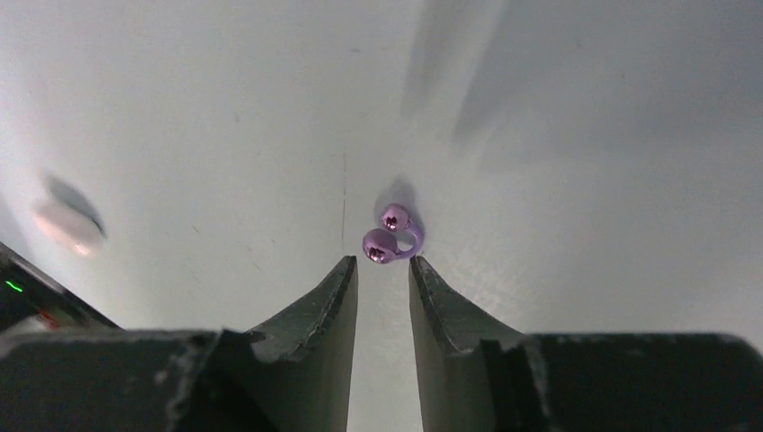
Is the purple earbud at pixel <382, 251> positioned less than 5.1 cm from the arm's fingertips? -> yes
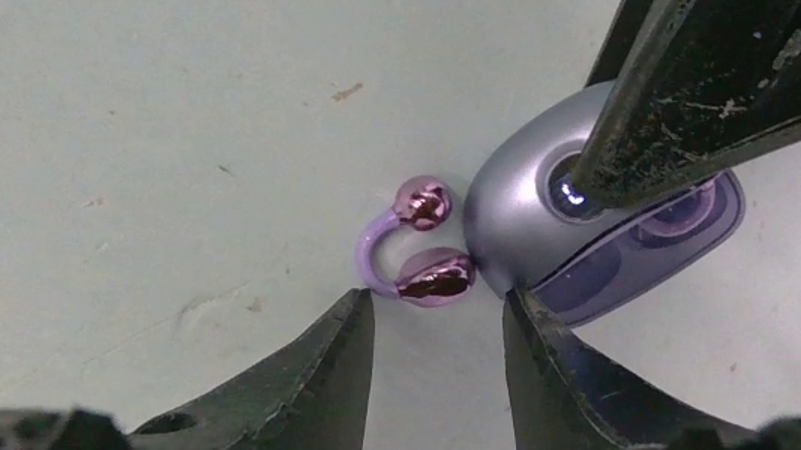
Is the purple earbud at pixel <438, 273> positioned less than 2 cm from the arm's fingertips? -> yes
